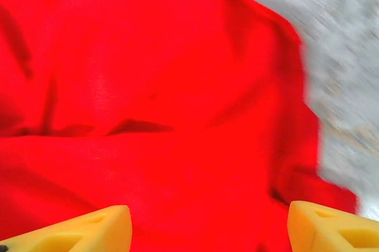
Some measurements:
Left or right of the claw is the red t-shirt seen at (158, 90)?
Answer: left
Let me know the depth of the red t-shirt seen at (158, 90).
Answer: 8.3 inches
